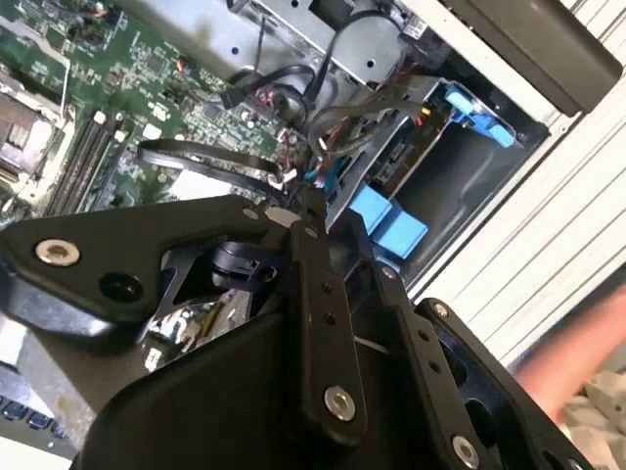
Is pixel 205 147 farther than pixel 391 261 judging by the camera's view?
No

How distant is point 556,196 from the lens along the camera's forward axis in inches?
16.01

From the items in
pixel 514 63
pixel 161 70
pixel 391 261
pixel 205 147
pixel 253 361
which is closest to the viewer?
pixel 253 361

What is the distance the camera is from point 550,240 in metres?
0.428

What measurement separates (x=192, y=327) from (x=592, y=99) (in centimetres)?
38.9

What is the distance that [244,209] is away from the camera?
11.1 centimetres

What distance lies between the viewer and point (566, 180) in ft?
1.317

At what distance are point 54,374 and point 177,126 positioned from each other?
31.5 cm

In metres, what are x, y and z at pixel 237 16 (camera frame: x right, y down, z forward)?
(-0.062, -0.182, 0.321)

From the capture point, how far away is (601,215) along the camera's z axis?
417 mm

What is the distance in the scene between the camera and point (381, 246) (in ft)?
0.823

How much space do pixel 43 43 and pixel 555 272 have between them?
540 mm

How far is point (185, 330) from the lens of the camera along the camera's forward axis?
0.417 meters

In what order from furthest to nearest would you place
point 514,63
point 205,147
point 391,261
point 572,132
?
1. point 572,132
2. point 391,261
3. point 205,147
4. point 514,63

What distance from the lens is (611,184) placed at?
402mm

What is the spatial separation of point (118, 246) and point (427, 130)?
0.183 metres

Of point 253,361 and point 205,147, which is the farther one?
point 205,147

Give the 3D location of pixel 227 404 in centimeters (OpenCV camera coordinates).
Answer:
(-1.4, 2.8, 6.3)

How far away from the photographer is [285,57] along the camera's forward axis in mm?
335

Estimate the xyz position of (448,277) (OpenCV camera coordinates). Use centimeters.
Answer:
(15.7, 5.0, 44.4)

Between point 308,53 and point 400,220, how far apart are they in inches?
7.11

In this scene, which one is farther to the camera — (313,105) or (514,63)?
(313,105)

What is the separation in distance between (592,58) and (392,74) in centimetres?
11.0
